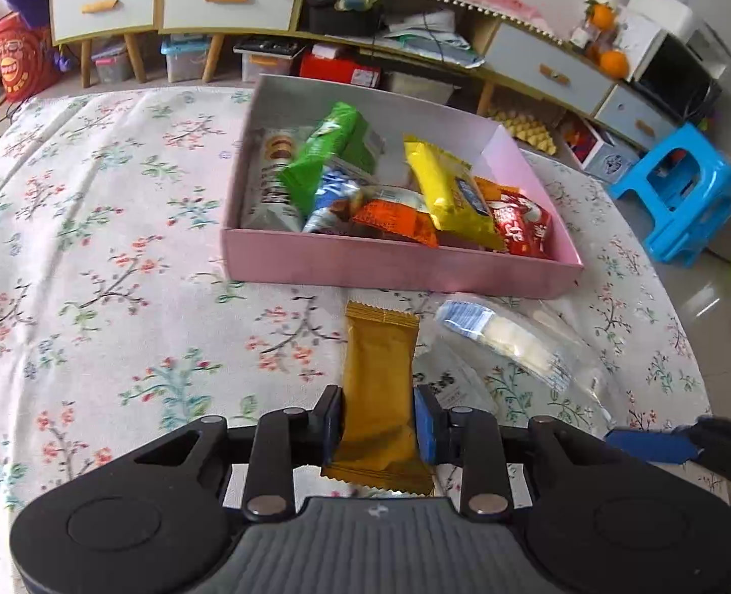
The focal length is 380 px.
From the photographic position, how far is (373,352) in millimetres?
151

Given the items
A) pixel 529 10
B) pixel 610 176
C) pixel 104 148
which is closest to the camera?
pixel 104 148

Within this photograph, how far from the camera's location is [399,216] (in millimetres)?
214

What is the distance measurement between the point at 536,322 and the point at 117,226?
0.297 m

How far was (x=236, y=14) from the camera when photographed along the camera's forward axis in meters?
0.724

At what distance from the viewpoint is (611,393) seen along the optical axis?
0.721 ft

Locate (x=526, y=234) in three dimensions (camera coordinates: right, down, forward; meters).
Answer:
(0.110, -0.044, 0.240)

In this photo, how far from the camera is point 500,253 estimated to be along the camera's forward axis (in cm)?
22.3

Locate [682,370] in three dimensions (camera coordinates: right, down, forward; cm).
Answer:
(33.0, 7.3, 28.0)

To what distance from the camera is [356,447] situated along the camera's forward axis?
4.71 inches

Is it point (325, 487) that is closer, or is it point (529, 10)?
point (325, 487)

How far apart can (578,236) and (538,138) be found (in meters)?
0.999

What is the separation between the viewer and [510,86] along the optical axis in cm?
95.2

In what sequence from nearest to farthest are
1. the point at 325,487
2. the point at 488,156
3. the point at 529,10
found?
1. the point at 325,487
2. the point at 488,156
3. the point at 529,10

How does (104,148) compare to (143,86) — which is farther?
(143,86)

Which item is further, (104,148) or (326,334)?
(104,148)

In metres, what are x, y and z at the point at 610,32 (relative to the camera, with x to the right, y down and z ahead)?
(0.809, -0.899, 0.812)

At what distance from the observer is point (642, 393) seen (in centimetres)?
25.2

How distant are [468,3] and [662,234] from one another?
96.1 cm

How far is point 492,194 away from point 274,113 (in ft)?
0.671

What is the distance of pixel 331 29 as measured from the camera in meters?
0.792

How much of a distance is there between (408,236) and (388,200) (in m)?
0.035

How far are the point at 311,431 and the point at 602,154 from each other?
1.452 meters
